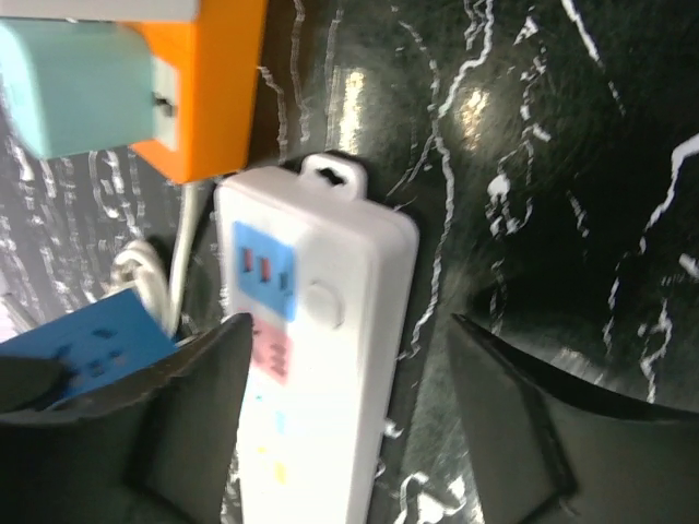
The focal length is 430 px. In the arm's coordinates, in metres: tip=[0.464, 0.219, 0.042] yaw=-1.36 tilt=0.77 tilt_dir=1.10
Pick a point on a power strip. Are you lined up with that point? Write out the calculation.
Power strip: pixel (319, 259)
Going straight down, the gripper lands at: (348, 322)
Gap right in the image ≈ -0.010 m
Gap up in the image ≈ 0.022 m
Image right, in the arm's axes = (cos(yaw), sin(yaw)) = (cos(-1.36), sin(-1.36)) = (0.209, -0.978)
Image up, in the arm's axes = (-sin(yaw), cos(yaw)) = (0.978, 0.209)
Move = gap right * image right + gap up * image up = -0.010 * (0.209, -0.978) + 0.022 * (0.978, 0.209) = (0.019, 0.014) m
New position = tip + move = (0.464, 0.219) + (0.019, 0.014) = (0.483, 0.233) m
Distance to move = sqrt(0.019^2 + 0.014^2) = 0.024 m
Lined up (within 0.02 m)? 0.024 >= 0.02, so no
